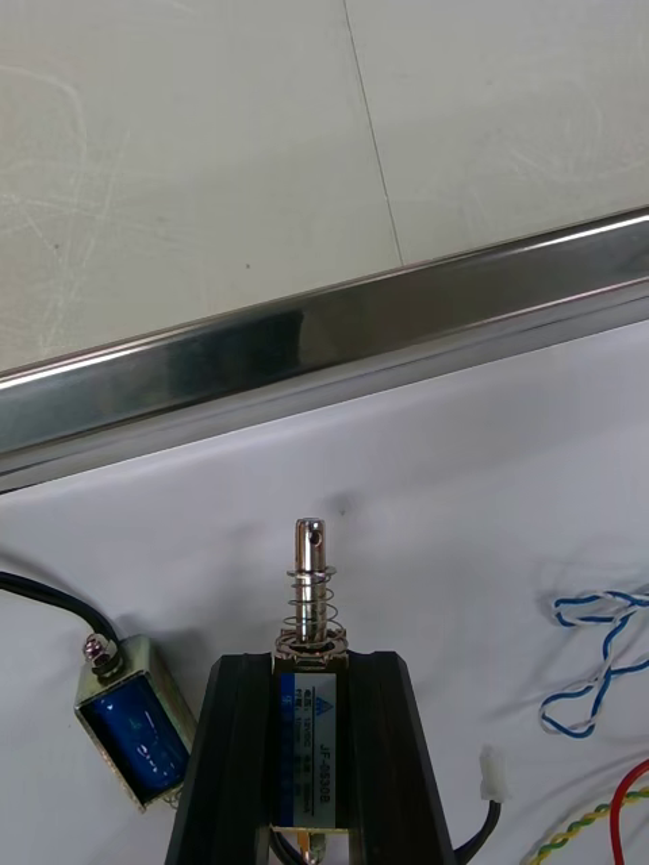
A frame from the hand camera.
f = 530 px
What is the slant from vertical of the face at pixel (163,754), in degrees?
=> 86
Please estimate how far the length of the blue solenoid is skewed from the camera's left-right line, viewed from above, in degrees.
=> 63
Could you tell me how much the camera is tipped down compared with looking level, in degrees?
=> 76
